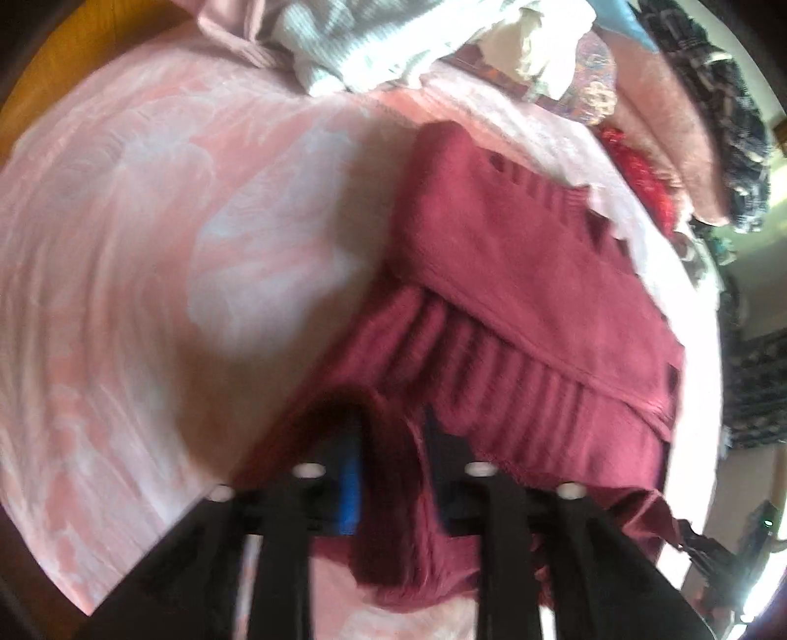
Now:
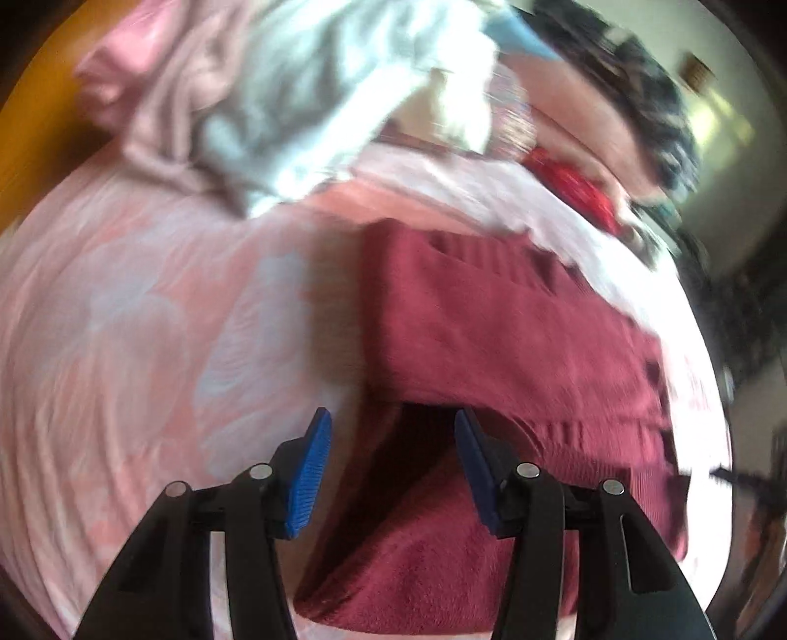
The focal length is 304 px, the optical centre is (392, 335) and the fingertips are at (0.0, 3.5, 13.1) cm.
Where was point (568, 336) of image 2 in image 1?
[604, 299]
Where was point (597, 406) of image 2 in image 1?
[613, 383]
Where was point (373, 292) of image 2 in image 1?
[417, 176]
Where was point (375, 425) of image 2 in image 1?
[380, 304]
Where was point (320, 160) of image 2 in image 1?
[393, 55]
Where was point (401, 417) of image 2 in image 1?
[411, 304]
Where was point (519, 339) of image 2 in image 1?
[555, 277]
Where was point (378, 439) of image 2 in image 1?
[379, 318]
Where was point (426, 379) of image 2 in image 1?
[450, 270]
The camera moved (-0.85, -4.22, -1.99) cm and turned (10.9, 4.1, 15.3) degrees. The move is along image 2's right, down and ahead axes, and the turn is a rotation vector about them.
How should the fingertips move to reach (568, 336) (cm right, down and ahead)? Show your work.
Match in image 1: (604, 299)
Lens distortion: too large to triangulate
Depth by eye ≈ 30.4 cm
Right of the camera ≈ 20.1 cm
Down from the camera ≈ 0.1 cm
Offset = (right, down, depth) − fingertips = (20.1, 0.1, 30.4) − (0.0, 3.5, 13.1) = (20.1, -3.4, 17.3) cm
If I closed now, would that point be between the fingertips? no
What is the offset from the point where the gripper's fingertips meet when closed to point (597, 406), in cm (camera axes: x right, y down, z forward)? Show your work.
Match in image 1: (613, 383)
Lens distortion: too large to triangulate
Depth by eye ≈ 26.0 cm
Right of the camera ≈ 21.5 cm
Down from the camera ≈ 7.4 cm
Offset = (right, down, depth) − fingertips = (21.5, 7.4, 26.0) − (0.0, 3.5, 13.1) = (21.5, 3.9, 12.9) cm
If I closed now, would that point be between the fingertips? no
